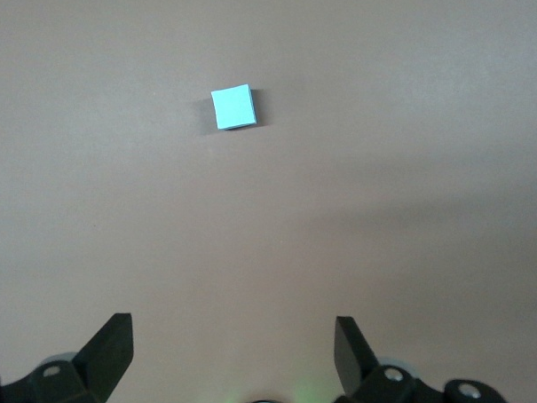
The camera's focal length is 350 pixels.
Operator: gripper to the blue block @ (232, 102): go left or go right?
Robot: left
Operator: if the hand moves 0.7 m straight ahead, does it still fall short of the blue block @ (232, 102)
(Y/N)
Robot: N
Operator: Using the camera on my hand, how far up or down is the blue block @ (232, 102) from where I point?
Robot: 0.190 m up
